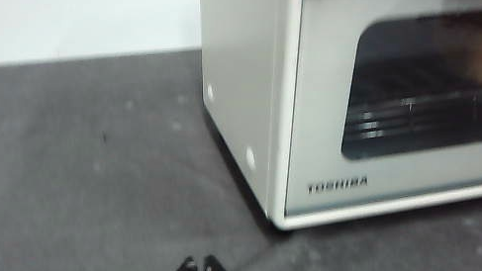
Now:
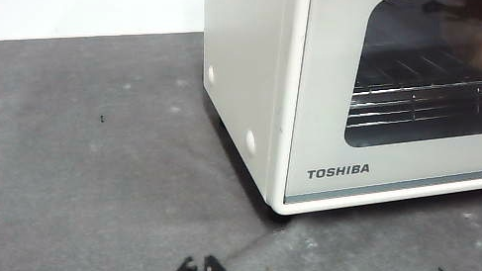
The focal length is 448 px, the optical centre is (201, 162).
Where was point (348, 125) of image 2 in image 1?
[345, 139]
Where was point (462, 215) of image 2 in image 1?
[463, 222]
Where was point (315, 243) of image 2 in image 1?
[317, 256]
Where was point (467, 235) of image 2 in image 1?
[468, 243]
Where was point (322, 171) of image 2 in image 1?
[321, 185]
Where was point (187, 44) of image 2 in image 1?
[186, 60]
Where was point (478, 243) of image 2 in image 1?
[479, 250]
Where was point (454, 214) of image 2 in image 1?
[455, 222]
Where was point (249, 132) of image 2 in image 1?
[249, 148]
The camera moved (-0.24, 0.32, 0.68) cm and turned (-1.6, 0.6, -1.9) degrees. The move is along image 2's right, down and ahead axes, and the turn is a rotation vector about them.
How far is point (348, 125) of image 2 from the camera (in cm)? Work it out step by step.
In image 1: (345, 139)
Lens distortion: small
Corrected for the turn = (345, 139) rotated by (1.6, -0.6, 1.9) degrees = (341, 131)
Disparity in x = 341 − 348 = -7 px, too small to triangulate
Depth ≈ 26.5 cm
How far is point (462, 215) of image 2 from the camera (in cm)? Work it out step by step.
In image 1: (463, 222)
Lens distortion: small
Corrected for the turn = (463, 222) rotated by (1.6, -0.6, 1.9) degrees = (454, 217)
Disparity in x = 454 − 462 = -8 px, too small to triangulate
Depth ≈ 32.7 cm
